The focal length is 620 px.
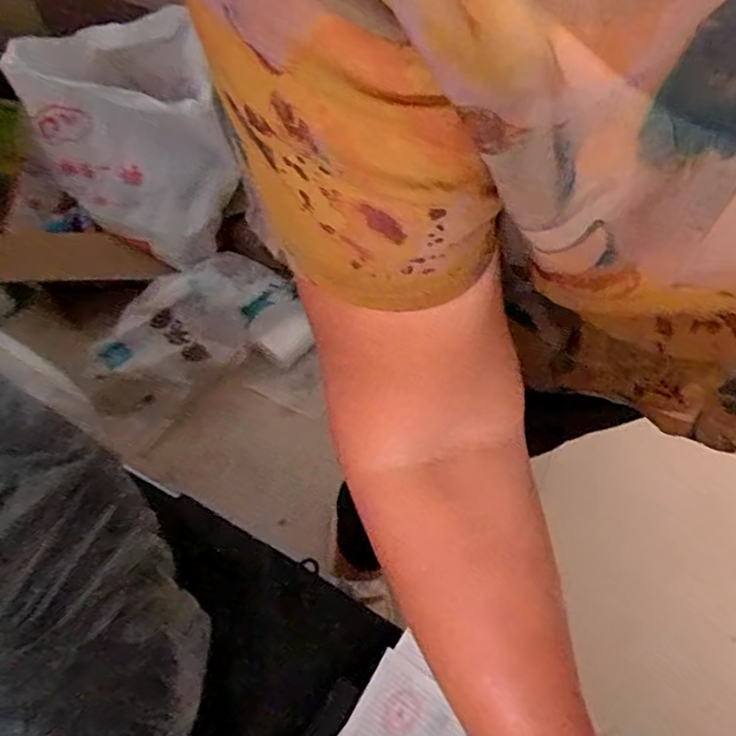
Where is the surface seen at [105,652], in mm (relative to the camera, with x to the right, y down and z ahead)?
(-145, 157, 341)

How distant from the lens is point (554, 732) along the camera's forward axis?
266mm

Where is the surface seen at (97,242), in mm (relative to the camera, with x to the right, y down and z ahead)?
(-465, -216, 1062)

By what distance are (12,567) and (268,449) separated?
859mm

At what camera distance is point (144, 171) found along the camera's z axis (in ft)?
3.31

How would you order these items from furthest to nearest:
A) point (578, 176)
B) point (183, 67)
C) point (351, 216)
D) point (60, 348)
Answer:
point (60, 348)
point (183, 67)
point (351, 216)
point (578, 176)

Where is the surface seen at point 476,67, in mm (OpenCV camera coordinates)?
(25, -69, 141)

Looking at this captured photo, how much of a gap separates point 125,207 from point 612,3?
102.6 centimetres

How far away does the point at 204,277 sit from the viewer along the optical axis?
114.5 cm

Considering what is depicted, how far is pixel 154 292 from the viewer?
111.2cm

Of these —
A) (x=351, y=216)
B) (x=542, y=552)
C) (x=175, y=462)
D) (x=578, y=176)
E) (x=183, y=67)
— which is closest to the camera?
(x=578, y=176)

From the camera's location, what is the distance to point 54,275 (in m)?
1.08

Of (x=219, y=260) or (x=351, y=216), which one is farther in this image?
(x=219, y=260)

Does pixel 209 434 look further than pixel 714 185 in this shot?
Yes

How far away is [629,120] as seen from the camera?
0.16m

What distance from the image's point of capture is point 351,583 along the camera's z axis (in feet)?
3.27

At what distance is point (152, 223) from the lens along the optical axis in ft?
3.47

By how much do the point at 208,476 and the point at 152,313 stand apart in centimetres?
31.5

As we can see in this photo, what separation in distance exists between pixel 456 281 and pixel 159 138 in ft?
2.94

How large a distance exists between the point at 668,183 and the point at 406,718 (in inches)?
23.82

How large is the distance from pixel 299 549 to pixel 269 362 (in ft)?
1.19

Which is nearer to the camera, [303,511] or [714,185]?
[714,185]

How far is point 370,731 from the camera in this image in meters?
0.60
